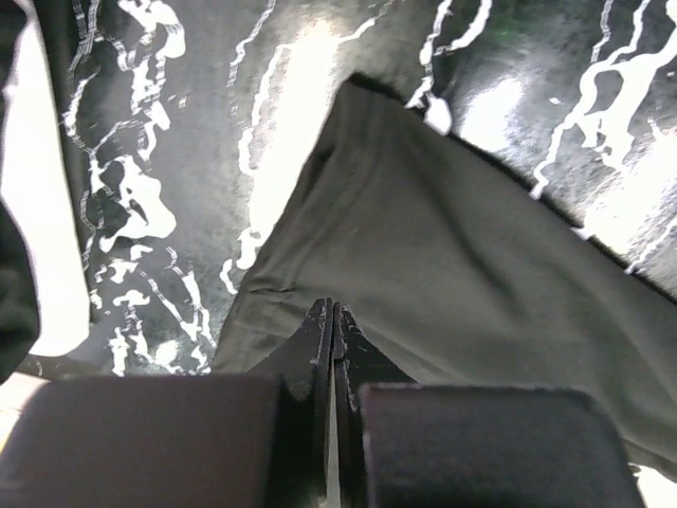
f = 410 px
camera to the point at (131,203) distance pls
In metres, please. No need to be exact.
roughly 0.19m

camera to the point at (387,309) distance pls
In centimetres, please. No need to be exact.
roughly 19cm

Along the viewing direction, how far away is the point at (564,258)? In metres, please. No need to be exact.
roughly 0.16m

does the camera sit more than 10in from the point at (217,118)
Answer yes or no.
no

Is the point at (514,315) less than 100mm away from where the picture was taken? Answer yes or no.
no

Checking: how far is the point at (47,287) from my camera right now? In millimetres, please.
roughly 199mm

